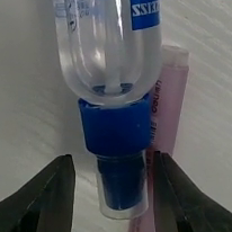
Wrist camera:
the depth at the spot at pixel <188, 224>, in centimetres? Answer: 8.6
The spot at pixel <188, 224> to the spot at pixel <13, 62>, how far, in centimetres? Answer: 9.4
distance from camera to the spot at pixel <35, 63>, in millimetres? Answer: 155
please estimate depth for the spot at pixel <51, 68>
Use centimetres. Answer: 15.5
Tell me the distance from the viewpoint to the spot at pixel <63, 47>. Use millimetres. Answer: 129
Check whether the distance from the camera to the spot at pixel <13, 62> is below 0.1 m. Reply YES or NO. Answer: NO
